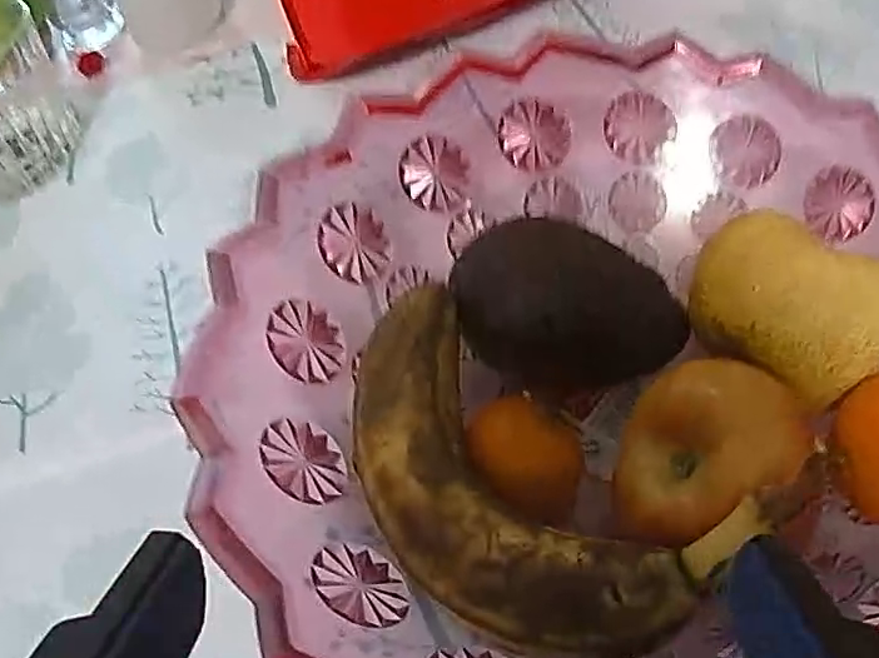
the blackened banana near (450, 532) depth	19.7 centimetres
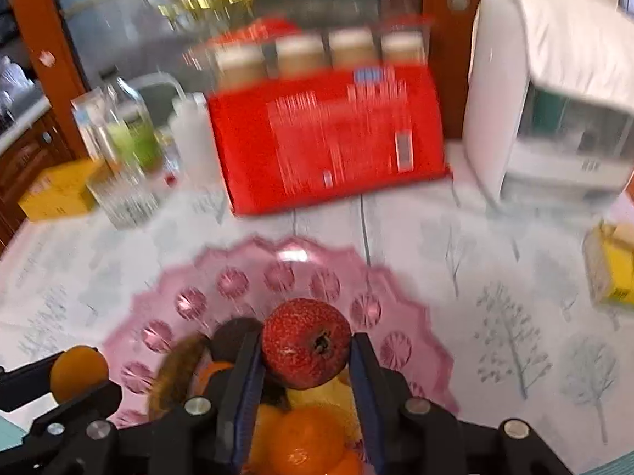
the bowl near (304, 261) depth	29.7 centimetres
